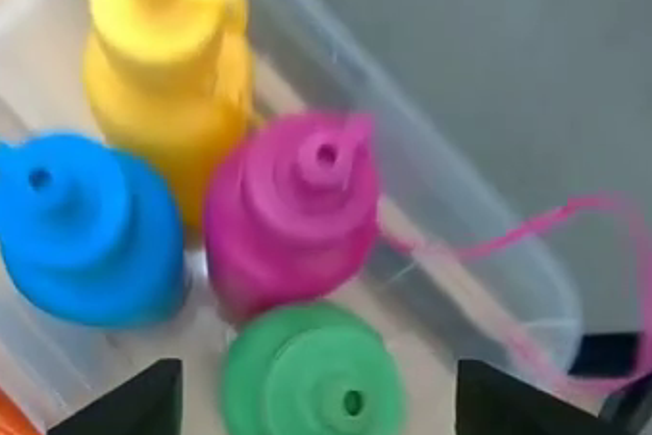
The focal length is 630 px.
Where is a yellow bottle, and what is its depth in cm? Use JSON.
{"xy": [168, 52], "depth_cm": 21.5}
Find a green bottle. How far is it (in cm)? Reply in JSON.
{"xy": [312, 393], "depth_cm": 19.7}
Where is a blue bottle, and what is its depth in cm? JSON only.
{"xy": [77, 204], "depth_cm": 19.9}
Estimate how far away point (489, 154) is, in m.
1.34
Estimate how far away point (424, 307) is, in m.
0.40
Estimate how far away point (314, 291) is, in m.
0.26
